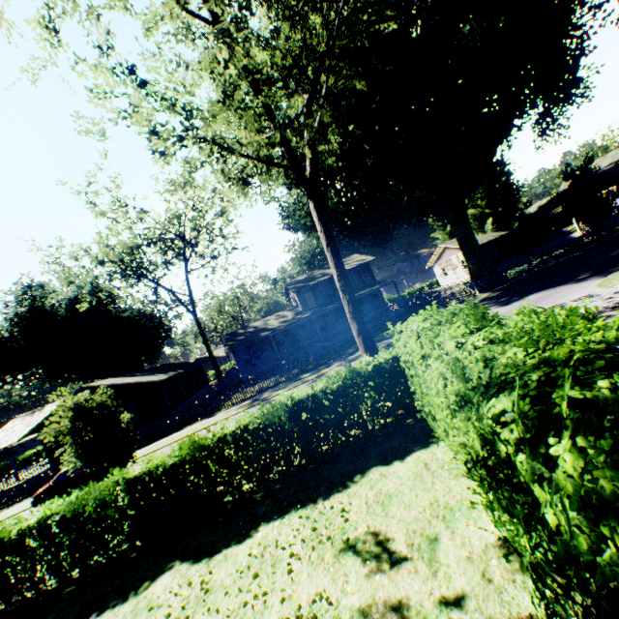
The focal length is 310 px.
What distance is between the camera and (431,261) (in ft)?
164

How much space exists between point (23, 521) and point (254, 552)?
7.48m

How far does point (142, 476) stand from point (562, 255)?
37.3 metres

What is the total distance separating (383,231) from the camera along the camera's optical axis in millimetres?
29516

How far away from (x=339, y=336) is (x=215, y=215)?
23565 mm

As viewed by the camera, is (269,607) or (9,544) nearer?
(269,607)

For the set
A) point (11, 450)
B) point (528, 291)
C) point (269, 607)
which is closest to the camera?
point (269, 607)

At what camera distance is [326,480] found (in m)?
8.33

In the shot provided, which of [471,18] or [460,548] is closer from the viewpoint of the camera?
[460,548]

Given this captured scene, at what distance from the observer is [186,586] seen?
6.52 metres

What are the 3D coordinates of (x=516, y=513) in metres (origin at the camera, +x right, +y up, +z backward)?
(2.14, -2.10, -3.19)

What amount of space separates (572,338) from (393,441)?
22.3 feet

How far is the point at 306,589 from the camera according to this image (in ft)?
16.8

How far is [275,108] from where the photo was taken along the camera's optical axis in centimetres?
1753

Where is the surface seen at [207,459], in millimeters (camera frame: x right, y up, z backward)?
(-2862, -4218, -8680)

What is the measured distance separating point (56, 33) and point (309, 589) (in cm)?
1443

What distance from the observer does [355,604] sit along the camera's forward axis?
4.57 meters

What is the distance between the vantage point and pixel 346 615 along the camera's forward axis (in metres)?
4.47

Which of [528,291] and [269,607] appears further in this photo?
[528,291]

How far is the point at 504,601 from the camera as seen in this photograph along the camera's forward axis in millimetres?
3824

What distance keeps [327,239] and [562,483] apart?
1241 centimetres

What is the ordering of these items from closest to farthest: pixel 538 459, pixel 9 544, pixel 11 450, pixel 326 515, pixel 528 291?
1. pixel 538 459
2. pixel 326 515
3. pixel 9 544
4. pixel 528 291
5. pixel 11 450

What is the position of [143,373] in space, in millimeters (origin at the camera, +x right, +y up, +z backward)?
(-18574, -7202, -34656)
